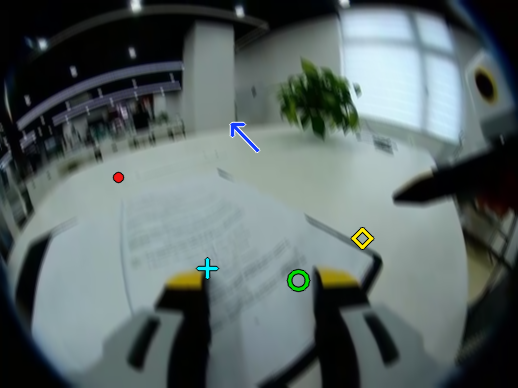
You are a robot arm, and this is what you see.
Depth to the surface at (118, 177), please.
Somewhere near 35.3 cm.
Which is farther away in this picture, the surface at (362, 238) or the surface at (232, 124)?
It would be the surface at (232, 124).
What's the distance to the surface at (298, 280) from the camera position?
11.2 cm, roughly.
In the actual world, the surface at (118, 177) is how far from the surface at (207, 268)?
Roughly 42.4 cm in a straight line.
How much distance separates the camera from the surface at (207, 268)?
That's 12.3 cm.
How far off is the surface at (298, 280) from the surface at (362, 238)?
Approximately 9.9 cm.
